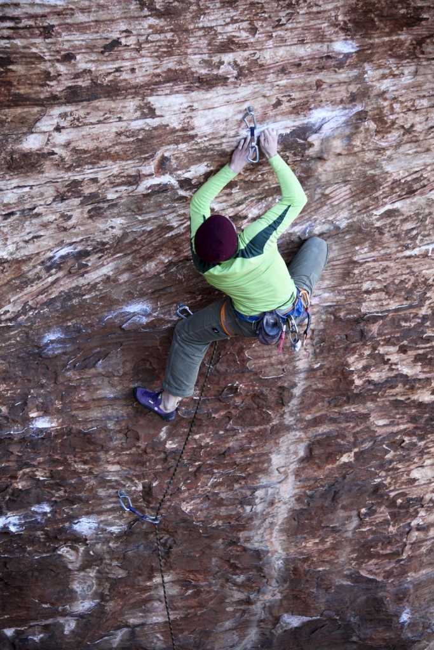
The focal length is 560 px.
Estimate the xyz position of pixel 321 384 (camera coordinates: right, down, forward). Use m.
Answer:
(1.11, 0.63, 6.02)

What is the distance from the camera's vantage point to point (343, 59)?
4793 mm

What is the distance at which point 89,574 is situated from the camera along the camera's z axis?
6449mm

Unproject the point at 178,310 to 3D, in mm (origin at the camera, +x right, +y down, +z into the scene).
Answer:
(-374, -144, 5441)

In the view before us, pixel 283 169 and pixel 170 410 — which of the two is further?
pixel 170 410

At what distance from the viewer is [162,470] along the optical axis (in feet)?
20.2

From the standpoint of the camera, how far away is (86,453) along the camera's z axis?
19.4ft

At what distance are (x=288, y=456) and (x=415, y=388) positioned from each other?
5.20 feet

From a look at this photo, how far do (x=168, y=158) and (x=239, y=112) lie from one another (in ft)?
2.34

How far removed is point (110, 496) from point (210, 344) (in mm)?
2054

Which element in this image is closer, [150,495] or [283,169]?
[283,169]

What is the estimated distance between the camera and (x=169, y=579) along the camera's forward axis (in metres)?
6.69

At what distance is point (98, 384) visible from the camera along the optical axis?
18.8ft

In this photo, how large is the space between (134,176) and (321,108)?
1734mm

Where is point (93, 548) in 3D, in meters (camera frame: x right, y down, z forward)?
(-1.39, 2.51, 6.34)

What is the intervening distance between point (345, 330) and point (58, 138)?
3250 millimetres

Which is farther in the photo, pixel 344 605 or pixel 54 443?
pixel 344 605

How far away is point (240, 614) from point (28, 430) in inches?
145

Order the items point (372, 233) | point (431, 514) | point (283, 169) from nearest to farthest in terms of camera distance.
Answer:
point (283, 169), point (372, 233), point (431, 514)

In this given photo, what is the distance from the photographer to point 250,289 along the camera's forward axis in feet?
14.5

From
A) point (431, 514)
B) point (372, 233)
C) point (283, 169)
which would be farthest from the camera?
point (431, 514)

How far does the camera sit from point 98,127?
4.66 meters

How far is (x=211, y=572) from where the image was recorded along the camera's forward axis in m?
6.73
